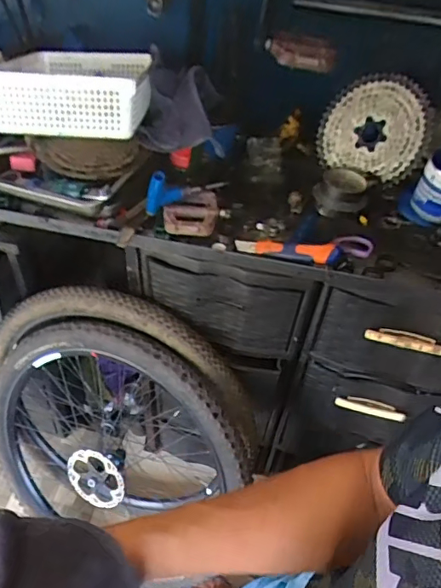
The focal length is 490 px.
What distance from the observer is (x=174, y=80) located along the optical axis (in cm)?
96.5

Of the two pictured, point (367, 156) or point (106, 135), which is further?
point (367, 156)

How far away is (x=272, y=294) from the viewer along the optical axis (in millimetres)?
953

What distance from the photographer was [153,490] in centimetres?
135.9

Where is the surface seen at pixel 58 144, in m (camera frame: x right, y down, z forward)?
(-0.295, -0.255, 0.923)

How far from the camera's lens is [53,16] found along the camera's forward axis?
109.9cm

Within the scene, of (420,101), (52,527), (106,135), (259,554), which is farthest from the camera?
(420,101)

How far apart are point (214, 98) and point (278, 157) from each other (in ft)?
0.61

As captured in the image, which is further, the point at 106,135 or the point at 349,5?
the point at 349,5

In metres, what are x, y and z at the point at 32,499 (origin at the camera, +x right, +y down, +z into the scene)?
(-0.521, 0.573, 1.245)

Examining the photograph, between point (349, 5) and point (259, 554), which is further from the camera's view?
point (349, 5)

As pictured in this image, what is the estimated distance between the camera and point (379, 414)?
41.71 inches

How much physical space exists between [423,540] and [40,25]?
46.77 inches

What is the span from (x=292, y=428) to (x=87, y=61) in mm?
921

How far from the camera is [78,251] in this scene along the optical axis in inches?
51.29

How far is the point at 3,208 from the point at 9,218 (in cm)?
2.1

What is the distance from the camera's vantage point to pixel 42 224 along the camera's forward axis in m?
0.95

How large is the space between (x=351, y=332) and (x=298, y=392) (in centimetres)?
21.8

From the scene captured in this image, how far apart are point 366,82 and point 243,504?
0.92m

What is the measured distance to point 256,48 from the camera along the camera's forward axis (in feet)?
2.77

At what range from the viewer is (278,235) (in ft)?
3.17

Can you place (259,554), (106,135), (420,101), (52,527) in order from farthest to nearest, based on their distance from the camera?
(420,101), (106,135), (259,554), (52,527)

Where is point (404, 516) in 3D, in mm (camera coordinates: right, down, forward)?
(103, 127, 272)
